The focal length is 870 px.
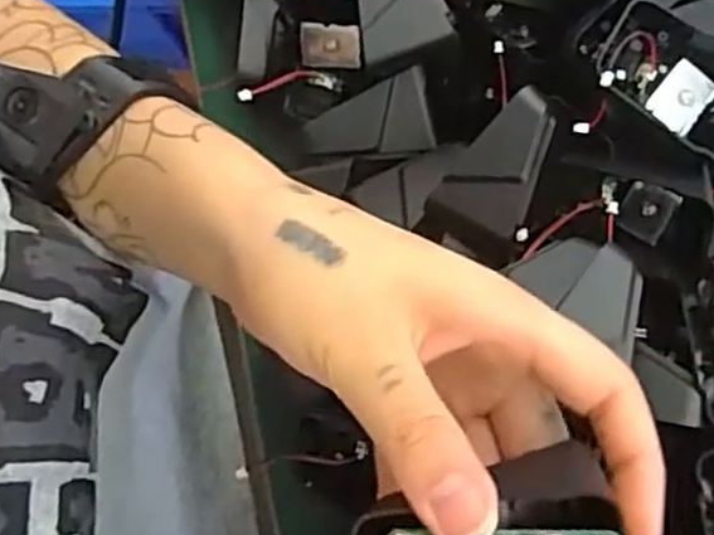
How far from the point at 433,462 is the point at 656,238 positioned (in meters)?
0.174

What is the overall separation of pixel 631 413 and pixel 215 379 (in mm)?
255

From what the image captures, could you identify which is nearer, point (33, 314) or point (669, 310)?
point (33, 314)

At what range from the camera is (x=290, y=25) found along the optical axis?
1.307ft

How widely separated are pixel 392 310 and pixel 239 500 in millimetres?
228

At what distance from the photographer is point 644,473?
235 mm

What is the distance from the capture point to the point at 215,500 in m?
0.419

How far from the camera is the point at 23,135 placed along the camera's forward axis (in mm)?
277

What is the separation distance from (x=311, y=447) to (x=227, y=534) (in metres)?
0.072

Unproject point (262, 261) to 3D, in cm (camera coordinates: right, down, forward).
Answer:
(-2.5, -0.2, 24.9)

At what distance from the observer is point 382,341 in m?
0.228

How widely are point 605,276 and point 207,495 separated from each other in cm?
21.0

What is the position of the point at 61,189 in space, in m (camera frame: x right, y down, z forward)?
(-0.100, -0.028, 0.318)

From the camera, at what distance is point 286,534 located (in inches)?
16.29

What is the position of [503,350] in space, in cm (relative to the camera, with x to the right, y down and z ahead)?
(4.1, 2.3, 24.1)

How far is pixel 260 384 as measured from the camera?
381 millimetres

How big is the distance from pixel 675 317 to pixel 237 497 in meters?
0.219

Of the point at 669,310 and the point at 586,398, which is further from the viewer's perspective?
the point at 669,310

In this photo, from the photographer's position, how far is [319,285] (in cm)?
23.6

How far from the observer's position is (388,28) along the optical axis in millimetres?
358
